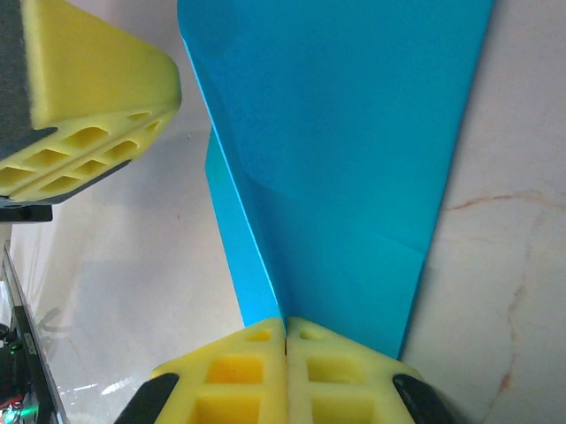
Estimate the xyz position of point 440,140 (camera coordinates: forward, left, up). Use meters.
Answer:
(0.074, -0.034, 0.016)

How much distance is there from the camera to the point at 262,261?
0.103 meters

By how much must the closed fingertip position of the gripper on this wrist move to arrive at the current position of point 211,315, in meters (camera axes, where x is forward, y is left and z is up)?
(0.041, 0.028, -0.007)

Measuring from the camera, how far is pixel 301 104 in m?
0.099

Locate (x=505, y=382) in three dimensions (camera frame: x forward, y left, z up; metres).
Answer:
(0.064, -0.042, -0.032)

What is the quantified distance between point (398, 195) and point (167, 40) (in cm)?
15.7

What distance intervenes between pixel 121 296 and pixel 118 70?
5.94 inches

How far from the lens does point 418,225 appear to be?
7.7 centimetres

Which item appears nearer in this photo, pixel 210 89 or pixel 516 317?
pixel 516 317

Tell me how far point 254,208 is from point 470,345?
2.64 inches

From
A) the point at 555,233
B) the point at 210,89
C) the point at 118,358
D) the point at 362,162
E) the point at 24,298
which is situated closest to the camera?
the point at 555,233

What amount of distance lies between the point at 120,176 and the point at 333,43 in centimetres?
17.1

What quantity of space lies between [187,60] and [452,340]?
0.155 meters

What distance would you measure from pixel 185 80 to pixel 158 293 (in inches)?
4.05

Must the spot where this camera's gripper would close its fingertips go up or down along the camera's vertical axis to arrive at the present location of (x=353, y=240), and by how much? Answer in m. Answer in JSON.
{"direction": "up", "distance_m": 0.026}

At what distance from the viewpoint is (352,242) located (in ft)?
0.288

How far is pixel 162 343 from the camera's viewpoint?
0.537ft

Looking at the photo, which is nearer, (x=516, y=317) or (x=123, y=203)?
(x=516, y=317)

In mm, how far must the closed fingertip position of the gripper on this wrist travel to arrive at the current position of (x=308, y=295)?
12

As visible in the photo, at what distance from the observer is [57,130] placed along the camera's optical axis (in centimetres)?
8.4

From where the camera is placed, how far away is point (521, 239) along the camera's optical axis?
64mm

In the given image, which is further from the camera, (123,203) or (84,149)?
(123,203)

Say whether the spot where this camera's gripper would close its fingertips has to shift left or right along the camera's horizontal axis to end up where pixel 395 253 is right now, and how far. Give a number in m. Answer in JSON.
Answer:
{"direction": "right", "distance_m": 0.025}

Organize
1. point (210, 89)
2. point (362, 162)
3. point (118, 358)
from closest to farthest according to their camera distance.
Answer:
point (362, 162) < point (210, 89) < point (118, 358)

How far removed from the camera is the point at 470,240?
7.0 centimetres

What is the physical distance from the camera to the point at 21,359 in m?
0.360

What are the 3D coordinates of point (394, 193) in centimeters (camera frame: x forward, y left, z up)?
(8.1, -2.6, 0.4)
